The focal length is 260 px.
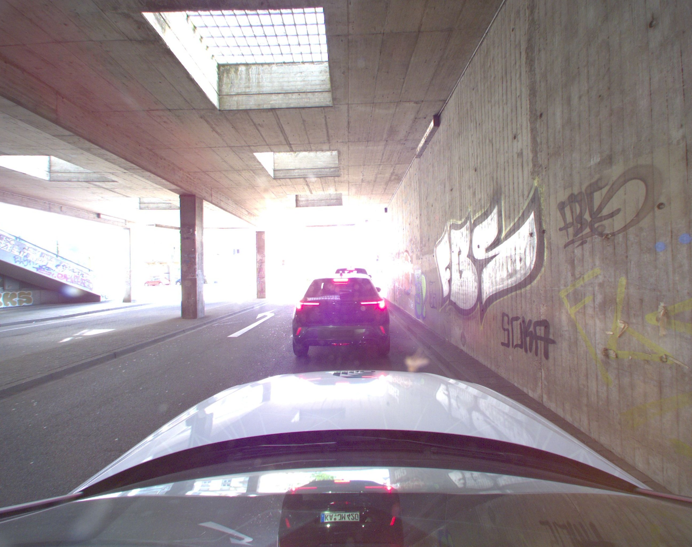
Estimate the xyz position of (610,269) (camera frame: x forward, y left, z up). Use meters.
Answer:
(2.05, -2.06, 0.02)

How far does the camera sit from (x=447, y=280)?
5.41 meters

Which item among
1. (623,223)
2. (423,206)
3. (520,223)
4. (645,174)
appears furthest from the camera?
(423,206)

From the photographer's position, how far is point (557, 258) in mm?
2548

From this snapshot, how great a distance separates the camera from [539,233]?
2770mm

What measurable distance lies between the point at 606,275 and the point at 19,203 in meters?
17.7

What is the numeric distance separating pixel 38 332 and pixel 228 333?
5914 millimetres

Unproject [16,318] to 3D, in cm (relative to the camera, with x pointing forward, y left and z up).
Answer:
(1012, 1307, -180)

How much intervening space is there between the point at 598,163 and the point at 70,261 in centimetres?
2096

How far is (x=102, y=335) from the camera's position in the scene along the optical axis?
634cm

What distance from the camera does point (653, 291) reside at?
1.76 m

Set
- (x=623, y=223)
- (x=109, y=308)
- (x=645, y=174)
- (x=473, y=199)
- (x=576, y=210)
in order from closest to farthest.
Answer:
1. (x=645, y=174)
2. (x=623, y=223)
3. (x=576, y=210)
4. (x=473, y=199)
5. (x=109, y=308)

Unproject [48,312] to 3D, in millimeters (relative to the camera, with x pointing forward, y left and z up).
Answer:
(11606, 13564, -1802)

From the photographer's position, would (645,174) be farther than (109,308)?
No

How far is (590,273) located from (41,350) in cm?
867

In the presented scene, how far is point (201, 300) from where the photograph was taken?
879 cm

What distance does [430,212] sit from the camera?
635 centimetres

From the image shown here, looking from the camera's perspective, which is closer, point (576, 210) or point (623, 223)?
point (623, 223)

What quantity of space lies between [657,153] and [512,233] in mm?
1546

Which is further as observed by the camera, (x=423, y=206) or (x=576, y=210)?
(x=423, y=206)

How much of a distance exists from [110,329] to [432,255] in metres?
9.30

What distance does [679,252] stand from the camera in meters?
1.61

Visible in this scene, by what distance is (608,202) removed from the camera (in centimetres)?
206
